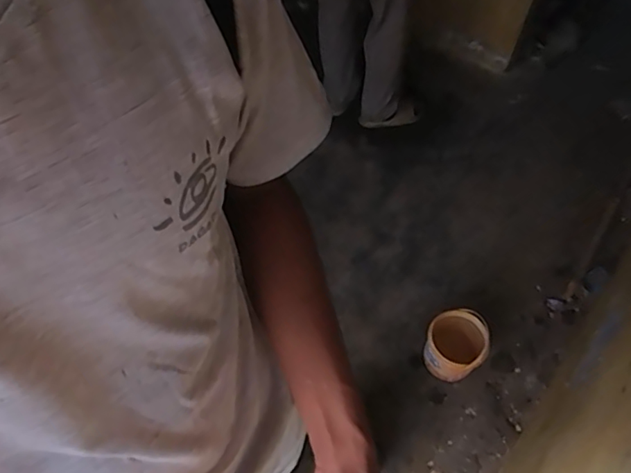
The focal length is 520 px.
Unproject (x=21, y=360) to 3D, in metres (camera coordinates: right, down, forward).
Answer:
(-0.140, 0.059, 0.248)

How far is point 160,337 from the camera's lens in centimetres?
31.9

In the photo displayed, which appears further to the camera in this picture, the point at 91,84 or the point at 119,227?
the point at 119,227

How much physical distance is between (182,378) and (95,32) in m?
0.227

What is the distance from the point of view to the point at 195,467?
0.388 m

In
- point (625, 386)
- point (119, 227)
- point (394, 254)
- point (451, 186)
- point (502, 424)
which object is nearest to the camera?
point (119, 227)

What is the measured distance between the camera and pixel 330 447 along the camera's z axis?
0.390 meters

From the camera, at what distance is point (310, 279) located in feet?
1.438

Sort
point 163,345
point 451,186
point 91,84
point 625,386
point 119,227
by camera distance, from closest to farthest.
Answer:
point 91,84 → point 119,227 → point 163,345 → point 625,386 → point 451,186

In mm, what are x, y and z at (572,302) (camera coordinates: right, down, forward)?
(772, 199, 1572)

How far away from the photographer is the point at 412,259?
168.9 centimetres

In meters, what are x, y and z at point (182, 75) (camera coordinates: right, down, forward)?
(-0.061, -0.074, 0.240)

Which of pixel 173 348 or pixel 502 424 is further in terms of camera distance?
pixel 502 424

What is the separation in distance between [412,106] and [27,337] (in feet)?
6.009

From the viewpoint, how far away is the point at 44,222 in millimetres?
218

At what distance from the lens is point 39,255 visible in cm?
22.7

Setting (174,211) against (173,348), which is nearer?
(174,211)

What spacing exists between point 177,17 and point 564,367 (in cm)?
151.9

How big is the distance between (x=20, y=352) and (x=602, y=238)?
5.893 ft

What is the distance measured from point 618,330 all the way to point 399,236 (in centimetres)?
76.3

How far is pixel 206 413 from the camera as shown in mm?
378

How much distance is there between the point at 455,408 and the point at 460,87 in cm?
118.5

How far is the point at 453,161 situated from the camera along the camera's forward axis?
74.07 inches
